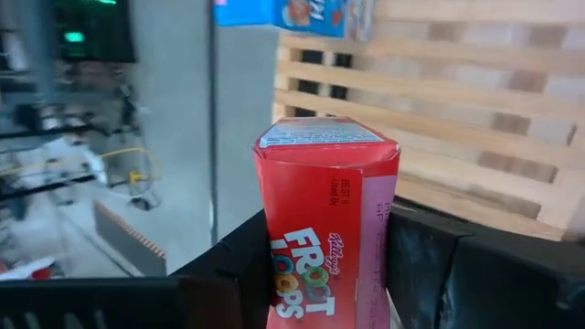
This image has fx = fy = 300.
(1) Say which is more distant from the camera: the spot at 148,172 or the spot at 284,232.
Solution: Between the spot at 284,232 and the spot at 148,172, the one that lies farther from the camera is the spot at 148,172.
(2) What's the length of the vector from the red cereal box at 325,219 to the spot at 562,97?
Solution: The distance from the red cereal box at 325,219 to the spot at 562,97 is 20.1 cm.
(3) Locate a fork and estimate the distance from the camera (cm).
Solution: There isn't a fork in this view.
